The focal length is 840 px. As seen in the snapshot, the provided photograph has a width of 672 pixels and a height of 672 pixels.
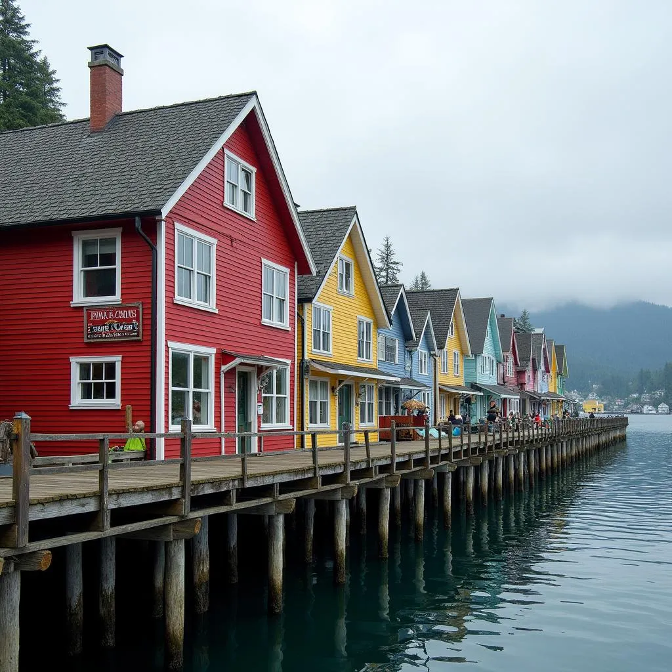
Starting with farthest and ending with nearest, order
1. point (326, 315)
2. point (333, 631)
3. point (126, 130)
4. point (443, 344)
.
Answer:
point (443, 344) > point (326, 315) > point (126, 130) > point (333, 631)

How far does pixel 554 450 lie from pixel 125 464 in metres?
42.2

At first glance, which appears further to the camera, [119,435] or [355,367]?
[355,367]

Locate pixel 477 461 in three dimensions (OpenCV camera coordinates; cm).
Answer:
(504, 445, 2975)

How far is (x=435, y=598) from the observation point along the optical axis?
18266 mm

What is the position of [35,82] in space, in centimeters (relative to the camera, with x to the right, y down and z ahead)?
(-1884, -1588, 5231)

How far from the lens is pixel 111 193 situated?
20125 mm

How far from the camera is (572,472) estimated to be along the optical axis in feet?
168

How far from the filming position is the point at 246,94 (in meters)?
23.3

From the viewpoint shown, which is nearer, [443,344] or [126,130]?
[126,130]

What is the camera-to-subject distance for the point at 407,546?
2391 cm

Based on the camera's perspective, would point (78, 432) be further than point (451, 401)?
No

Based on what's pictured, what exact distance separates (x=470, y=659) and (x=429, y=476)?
1026 cm

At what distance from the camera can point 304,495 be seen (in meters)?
17.1

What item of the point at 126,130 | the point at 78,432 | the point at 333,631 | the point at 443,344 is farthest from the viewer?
the point at 443,344

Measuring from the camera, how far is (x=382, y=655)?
14.2m

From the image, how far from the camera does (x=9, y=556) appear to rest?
30.3 feet

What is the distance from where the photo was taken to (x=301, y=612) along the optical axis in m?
16.5

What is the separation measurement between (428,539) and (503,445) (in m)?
11.0

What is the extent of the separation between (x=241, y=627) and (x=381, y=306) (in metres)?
23.7

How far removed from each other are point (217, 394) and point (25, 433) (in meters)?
12.9

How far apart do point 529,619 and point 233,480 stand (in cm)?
681

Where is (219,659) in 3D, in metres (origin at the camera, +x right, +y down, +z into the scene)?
(-1.89, 5.24, 13.55)
